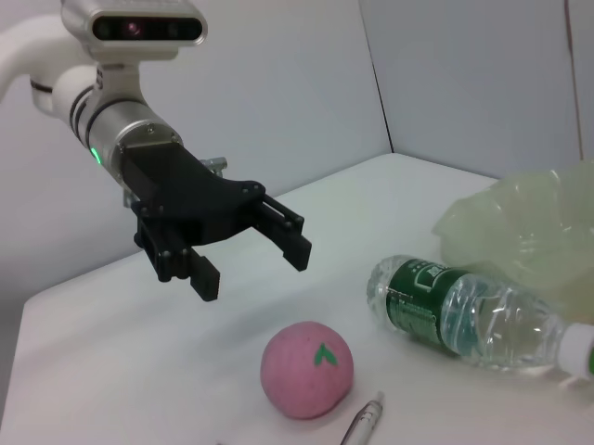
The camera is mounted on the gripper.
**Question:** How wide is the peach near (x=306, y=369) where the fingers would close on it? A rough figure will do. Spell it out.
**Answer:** Seven centimetres

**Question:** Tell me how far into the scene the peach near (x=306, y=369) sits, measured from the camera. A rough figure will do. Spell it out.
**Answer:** Thirty-nine centimetres

